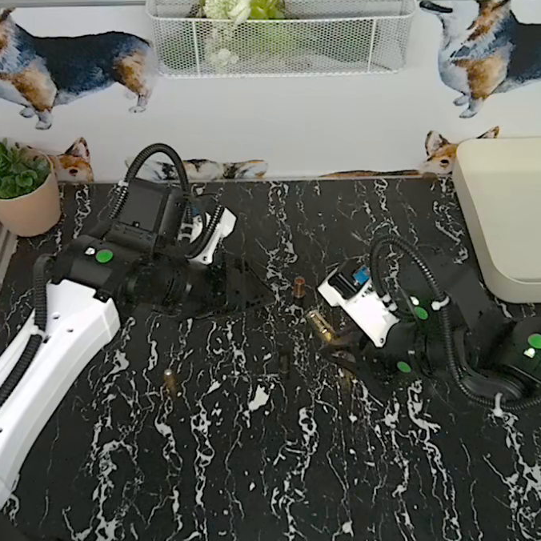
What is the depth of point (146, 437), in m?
0.902
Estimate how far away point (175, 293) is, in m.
0.644
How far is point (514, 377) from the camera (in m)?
0.518
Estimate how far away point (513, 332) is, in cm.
56.4
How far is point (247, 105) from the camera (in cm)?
113.7
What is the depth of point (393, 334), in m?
0.655
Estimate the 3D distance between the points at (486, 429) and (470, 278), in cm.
46.4
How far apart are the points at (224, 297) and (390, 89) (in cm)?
63.6
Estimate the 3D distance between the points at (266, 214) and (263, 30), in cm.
41.2
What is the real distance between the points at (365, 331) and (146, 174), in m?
0.763
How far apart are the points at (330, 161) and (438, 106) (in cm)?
24.2
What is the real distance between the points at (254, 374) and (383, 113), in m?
0.559
